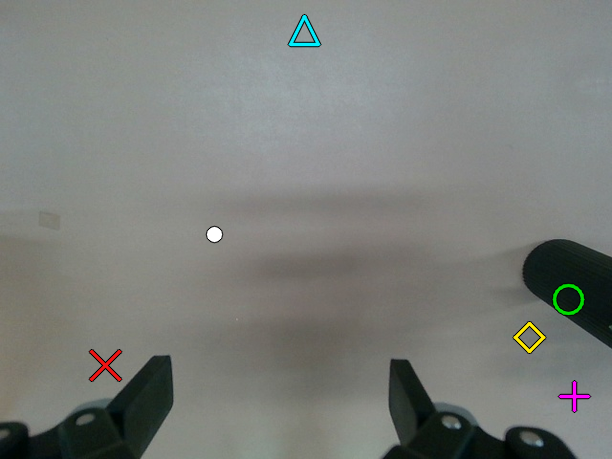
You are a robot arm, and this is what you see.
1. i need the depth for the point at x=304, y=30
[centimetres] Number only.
47.0
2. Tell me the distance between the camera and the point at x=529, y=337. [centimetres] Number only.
57.9
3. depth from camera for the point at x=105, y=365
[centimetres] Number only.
57.8
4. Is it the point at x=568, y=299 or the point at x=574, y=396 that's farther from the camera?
point at x=574, y=396
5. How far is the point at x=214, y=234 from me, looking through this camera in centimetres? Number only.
53.1
